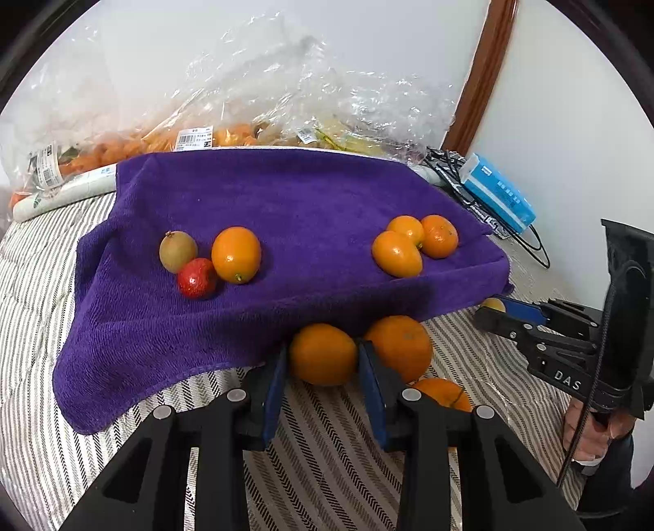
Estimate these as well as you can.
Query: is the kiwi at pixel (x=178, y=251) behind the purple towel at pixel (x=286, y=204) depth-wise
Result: No
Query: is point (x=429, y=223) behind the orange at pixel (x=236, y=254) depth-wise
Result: Yes
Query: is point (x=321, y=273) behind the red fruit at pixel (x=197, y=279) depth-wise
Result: Yes
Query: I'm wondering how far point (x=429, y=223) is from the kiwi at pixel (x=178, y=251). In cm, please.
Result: About 20.3 cm
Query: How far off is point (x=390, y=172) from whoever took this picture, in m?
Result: About 0.306 m
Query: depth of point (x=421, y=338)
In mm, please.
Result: About 125 mm
